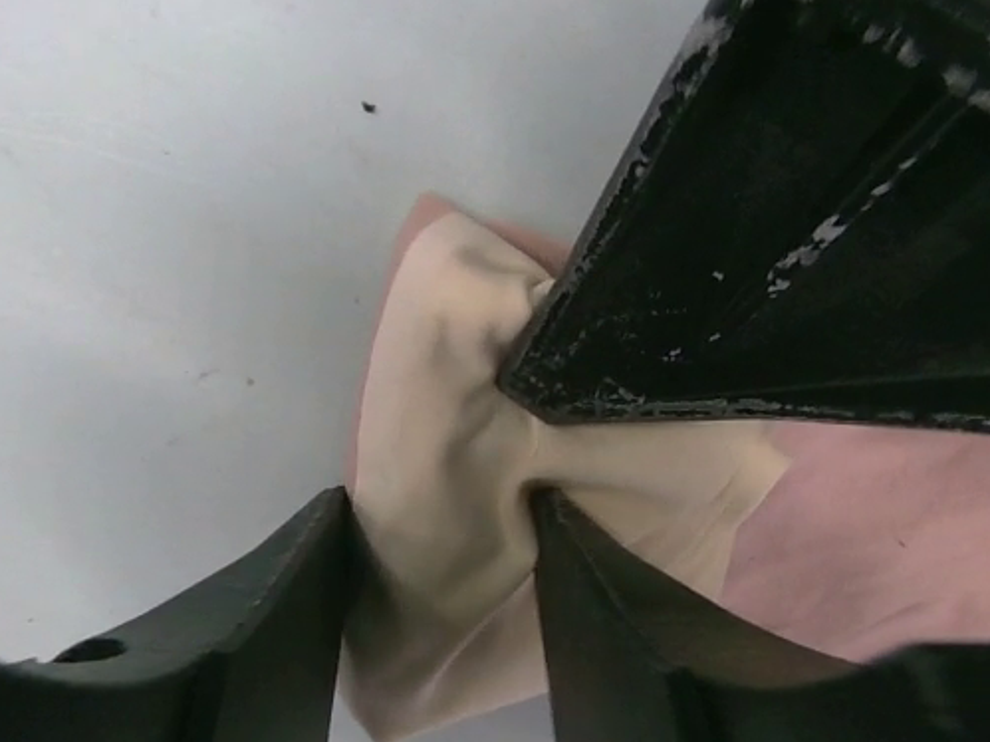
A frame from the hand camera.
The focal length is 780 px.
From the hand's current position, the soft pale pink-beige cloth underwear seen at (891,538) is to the right.
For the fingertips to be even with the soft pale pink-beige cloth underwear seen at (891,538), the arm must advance 1.0 cm.
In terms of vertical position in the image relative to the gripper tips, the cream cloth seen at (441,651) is further down.
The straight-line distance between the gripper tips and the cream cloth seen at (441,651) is 2.8 cm.
